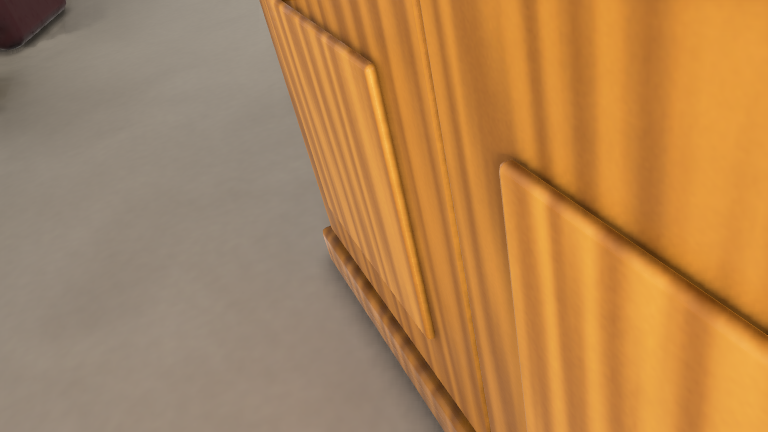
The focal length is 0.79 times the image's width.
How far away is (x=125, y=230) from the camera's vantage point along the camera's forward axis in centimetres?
145.7

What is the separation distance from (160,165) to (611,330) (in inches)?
62.04

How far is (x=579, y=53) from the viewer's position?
272 mm

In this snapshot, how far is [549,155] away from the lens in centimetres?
32.9

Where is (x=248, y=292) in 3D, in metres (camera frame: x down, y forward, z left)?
(0.147, 1.180, 0.261)

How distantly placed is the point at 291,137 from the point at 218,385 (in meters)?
0.831

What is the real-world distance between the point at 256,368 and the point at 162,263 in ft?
1.399

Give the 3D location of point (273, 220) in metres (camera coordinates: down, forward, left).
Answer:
(0.010, 1.363, 0.246)

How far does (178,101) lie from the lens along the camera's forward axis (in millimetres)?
2058

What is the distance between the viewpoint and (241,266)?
1.251 m

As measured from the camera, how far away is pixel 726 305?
0.250 m

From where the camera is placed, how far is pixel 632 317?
29.6 cm

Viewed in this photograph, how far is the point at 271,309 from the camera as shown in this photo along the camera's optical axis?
3.700 feet

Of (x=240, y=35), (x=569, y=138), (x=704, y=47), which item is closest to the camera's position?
(x=704, y=47)

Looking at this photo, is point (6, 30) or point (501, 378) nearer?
point (501, 378)

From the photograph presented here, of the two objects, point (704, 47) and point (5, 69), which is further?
point (5, 69)

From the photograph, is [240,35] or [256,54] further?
[240,35]

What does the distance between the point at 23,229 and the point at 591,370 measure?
1591mm

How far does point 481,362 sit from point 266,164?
1.091 metres

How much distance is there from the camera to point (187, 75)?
2.248m

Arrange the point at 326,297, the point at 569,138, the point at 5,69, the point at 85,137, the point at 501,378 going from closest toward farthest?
the point at 569,138 < the point at 501,378 < the point at 326,297 < the point at 85,137 < the point at 5,69

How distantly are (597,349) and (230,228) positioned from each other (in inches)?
44.51

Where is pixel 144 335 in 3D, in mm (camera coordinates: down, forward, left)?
(223, 1141, 446)
